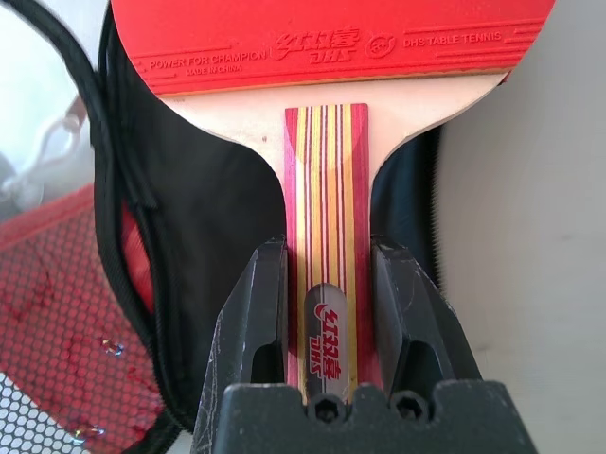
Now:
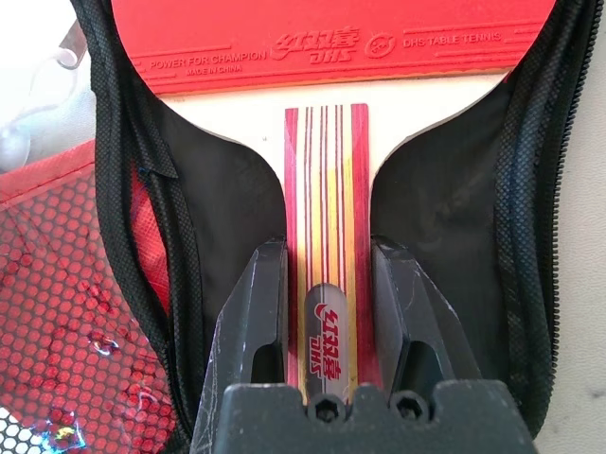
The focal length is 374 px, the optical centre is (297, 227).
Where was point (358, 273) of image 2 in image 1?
moved
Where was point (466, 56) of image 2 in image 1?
moved
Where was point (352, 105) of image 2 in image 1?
moved
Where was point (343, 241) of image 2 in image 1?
moved
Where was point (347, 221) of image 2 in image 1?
moved
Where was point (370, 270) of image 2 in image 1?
on the gripper
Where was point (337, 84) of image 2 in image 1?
moved
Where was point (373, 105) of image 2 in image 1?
moved
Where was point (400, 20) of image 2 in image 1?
moved
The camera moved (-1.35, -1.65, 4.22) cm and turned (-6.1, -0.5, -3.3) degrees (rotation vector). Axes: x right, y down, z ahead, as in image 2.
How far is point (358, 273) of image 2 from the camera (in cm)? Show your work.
Match in image 1: it moved, so can't triangulate
Depth: about 10.9 cm
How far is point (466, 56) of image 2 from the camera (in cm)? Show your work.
Match in image 1: it moved, so can't triangulate
Depth: about 10.6 cm
